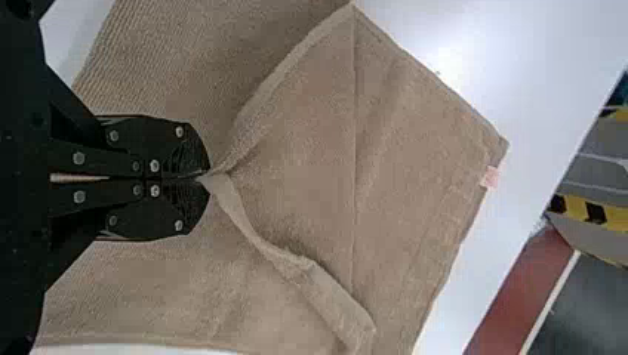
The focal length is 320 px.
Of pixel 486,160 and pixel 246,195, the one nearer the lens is pixel 246,195.
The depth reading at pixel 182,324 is 27.8 centimetres.
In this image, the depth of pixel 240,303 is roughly 29.8 centimetres.
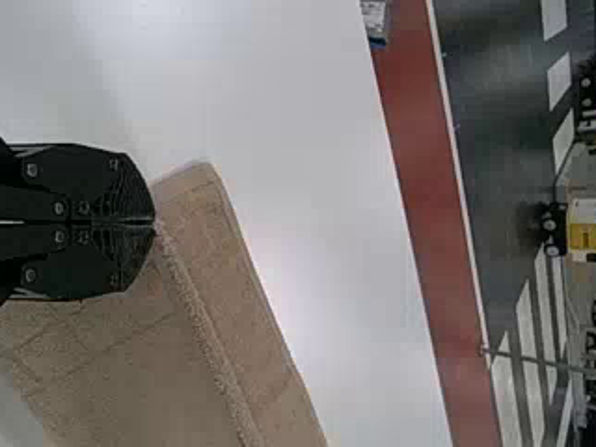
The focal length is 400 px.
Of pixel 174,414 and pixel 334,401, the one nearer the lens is pixel 174,414.
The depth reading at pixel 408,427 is 59.5 centimetres.
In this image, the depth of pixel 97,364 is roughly 26.7 centimetres.
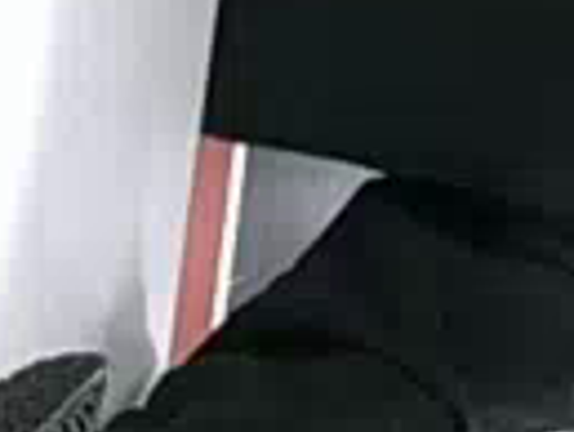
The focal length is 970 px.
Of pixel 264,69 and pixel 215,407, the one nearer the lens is pixel 215,407.
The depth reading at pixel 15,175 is 47.2 centimetres.
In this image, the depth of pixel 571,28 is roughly 61.7 centimetres.
